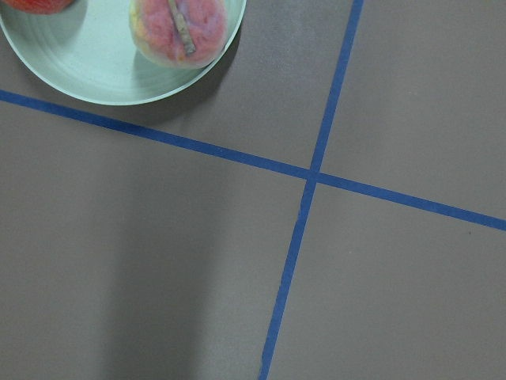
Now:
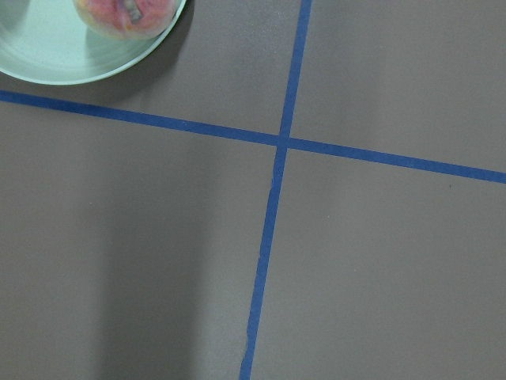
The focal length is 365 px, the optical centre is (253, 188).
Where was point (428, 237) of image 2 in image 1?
[444, 281]
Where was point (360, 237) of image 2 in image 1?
[378, 275]
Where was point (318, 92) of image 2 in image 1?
[350, 131]
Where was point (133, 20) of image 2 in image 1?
[187, 54]
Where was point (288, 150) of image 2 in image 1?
[317, 184]
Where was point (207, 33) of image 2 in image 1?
[250, 66]
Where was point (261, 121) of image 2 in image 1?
[293, 154]
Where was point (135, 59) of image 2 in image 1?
[181, 87]
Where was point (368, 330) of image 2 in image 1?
[379, 366]
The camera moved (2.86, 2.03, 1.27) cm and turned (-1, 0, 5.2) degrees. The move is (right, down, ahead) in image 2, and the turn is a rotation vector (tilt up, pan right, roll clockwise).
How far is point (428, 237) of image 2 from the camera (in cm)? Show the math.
In image 1: (444, 281)
Lens distortion: small
With the camera's turn undone = (444, 281) rotated by (1, 0, -5.2) degrees = (451, 257)
Shift in x = 451 - 428 = 23 px
Pixels from centre = 451 - 253 = 198 px
Depth = (focal length * move right - pixels from centre * move ahead) / shift = (365 * 2.86 - 198 * 1.27) / 23 = (1043.9 - 251.46) / 23 = 792.44 / 23 = 34.5 cm
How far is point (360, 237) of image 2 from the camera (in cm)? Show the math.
In image 1: (378, 275)
Lens distortion: small
With the camera's turn undone = (378, 275) rotated by (1, 0, -5.2) degrees = (385, 257)
Shift in x = 385 - 360 = 25 px
Pixels from centre = 385 - 253 = 132 px
Depth = (focal length * move right - pixels from centre * move ahead) / shift = (365 * 2.86 - 132 * 1.27) / 25 = (1043.9 - 167.64) / 25 = 876.26 / 25 = 35.1 cm
